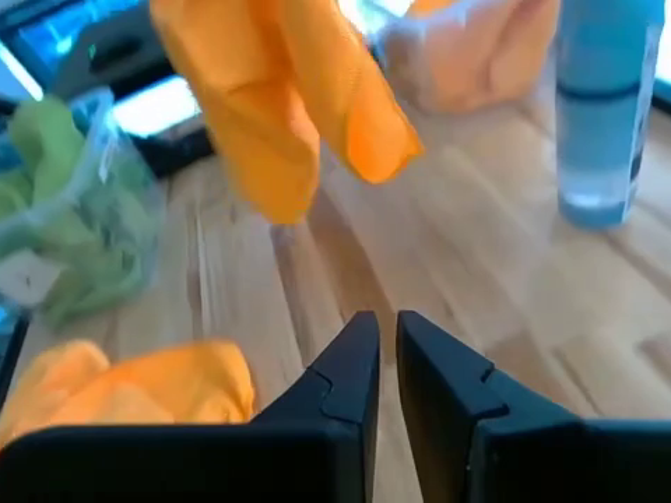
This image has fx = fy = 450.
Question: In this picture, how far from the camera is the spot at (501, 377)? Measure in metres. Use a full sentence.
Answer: The distance between the lens and the spot at (501, 377) is 0.071 m.

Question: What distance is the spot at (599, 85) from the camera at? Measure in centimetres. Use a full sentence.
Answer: Measured from the camera, the spot at (599, 85) is 27.9 cm away.

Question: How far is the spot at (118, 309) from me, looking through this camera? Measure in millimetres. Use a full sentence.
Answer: In this image, the depth of the spot at (118, 309) is roughly 515 mm.

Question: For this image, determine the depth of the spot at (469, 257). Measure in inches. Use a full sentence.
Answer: The spot at (469, 257) appears at a camera distance of 15.6 in.

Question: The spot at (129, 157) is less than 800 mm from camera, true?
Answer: Yes.

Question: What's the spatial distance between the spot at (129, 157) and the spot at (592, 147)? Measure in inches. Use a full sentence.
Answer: The 3D distance between the spot at (129, 157) and the spot at (592, 147) comes to 20.2 in.

